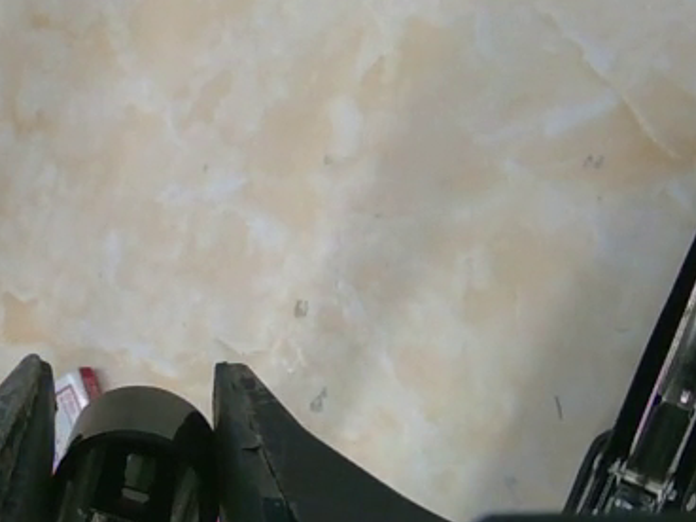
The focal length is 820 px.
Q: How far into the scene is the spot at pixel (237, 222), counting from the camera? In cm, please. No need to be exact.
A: Approximately 36 cm.
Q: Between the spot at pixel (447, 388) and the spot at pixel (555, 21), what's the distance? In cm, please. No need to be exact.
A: Around 14 cm, point to point.
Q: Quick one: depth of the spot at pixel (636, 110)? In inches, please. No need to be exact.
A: Somewhere near 12 in.
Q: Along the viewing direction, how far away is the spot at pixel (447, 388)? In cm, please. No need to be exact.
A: I'd estimate 31 cm.
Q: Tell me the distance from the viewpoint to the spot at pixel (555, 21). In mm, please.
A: About 309 mm from the camera.
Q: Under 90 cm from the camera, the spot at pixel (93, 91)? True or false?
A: True.
